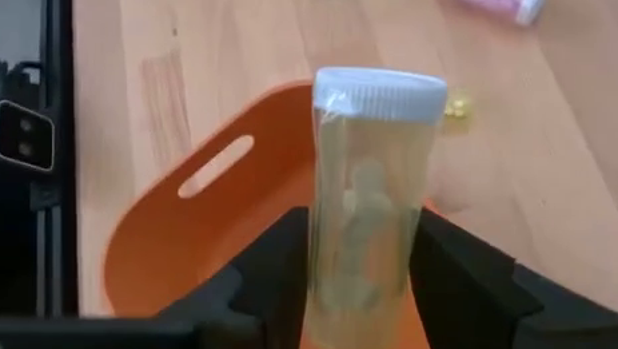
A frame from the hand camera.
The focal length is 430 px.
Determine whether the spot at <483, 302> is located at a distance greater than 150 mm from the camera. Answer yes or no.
No.
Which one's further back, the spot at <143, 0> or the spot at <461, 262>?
The spot at <143, 0>.
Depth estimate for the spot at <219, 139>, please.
203 mm.
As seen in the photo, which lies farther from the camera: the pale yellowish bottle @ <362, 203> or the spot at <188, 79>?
The spot at <188, 79>.
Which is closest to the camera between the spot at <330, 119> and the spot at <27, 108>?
The spot at <330, 119>.
